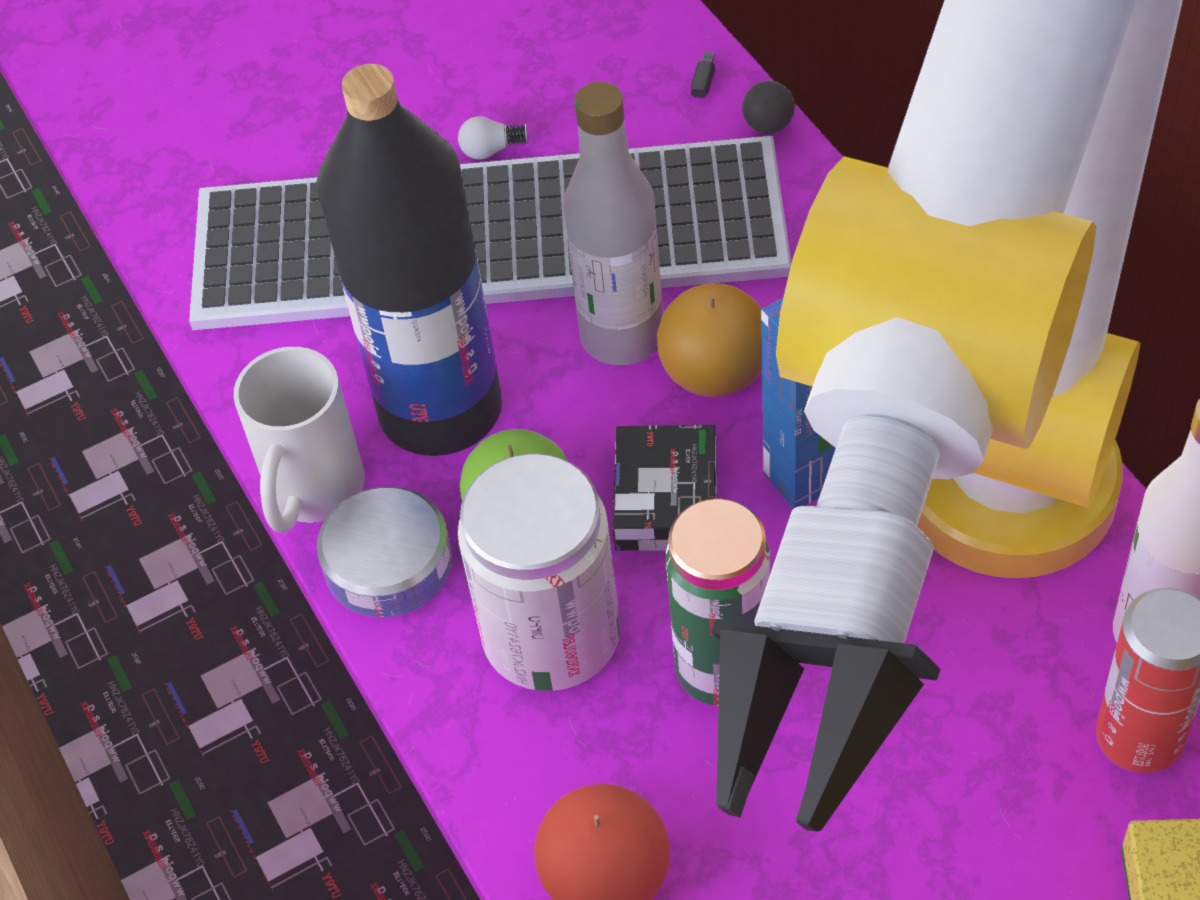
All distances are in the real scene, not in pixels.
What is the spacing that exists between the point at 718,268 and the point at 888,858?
0.459m

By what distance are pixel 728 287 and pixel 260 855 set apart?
2.956ft

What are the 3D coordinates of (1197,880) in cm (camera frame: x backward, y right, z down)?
(-117.7, 33.7, 24.3)

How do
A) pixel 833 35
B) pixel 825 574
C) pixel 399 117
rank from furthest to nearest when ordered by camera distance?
1. pixel 833 35
2. pixel 399 117
3. pixel 825 574

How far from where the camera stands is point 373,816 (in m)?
2.050

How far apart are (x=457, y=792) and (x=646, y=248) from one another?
0.377 metres

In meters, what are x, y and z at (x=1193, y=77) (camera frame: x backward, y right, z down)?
(-1.629, 0.463, -0.290)

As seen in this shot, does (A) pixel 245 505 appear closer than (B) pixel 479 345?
No

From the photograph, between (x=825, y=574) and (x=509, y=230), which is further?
(x=509, y=230)

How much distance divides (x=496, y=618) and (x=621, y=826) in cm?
15.3

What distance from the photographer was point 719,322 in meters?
1.392

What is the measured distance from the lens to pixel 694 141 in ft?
5.203

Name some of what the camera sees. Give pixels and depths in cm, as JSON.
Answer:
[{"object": "box", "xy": [659, 480], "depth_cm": 137.3}, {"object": "mug", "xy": [303, 451], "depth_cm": 134.3}]

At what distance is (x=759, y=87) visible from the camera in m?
1.560

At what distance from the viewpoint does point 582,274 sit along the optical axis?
1.399m

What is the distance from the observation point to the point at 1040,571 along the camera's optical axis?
1.334 metres

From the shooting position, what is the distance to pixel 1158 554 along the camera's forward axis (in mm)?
1204

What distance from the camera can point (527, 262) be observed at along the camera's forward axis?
150.5 centimetres
